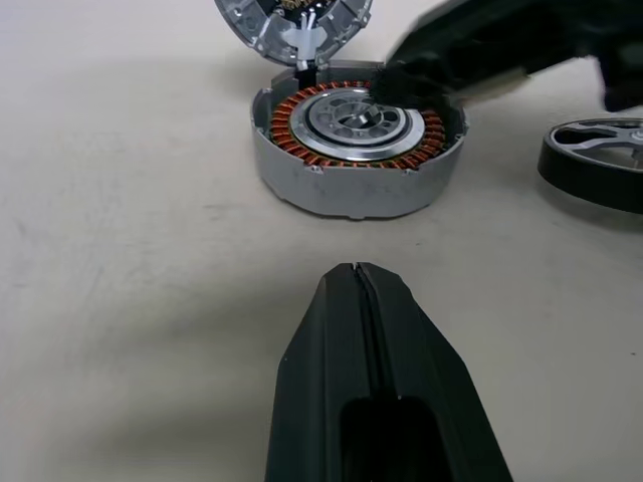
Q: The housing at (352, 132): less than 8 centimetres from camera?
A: no
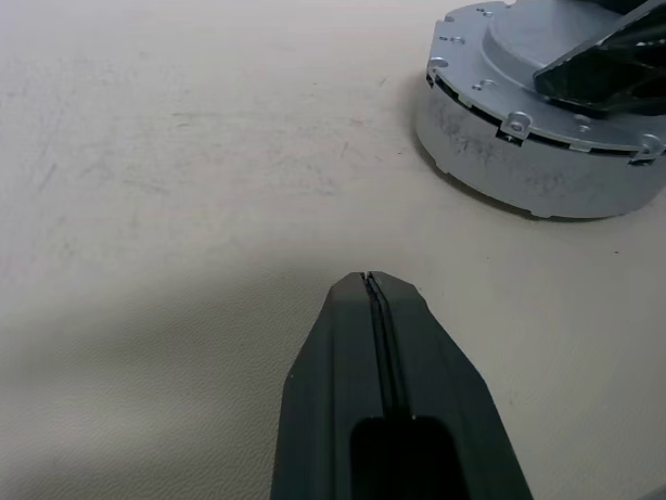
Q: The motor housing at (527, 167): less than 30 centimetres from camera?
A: yes
